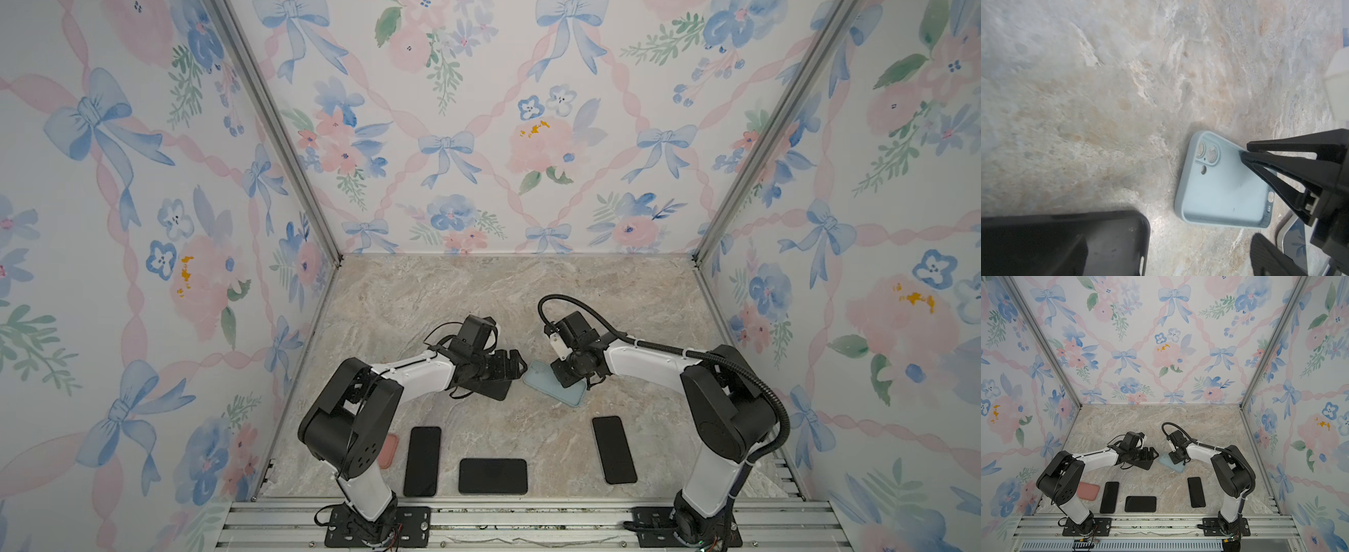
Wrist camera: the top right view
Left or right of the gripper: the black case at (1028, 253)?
left
